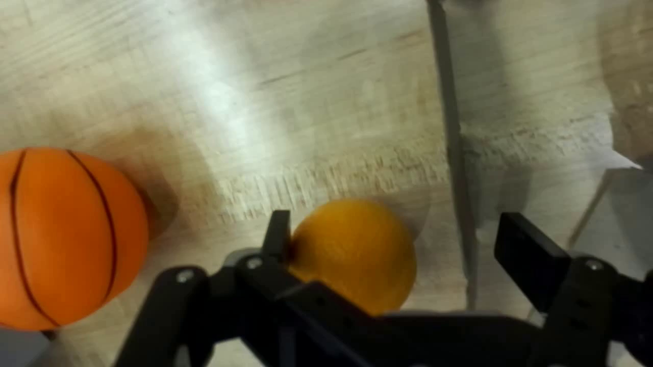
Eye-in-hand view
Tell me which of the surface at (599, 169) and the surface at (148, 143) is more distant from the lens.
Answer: surface at (148, 143)
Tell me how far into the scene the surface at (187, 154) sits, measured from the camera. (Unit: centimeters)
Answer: 20.7
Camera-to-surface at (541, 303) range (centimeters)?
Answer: 13.0
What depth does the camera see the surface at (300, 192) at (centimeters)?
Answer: 19.7
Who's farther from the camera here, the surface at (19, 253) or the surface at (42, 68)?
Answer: surface at (42, 68)
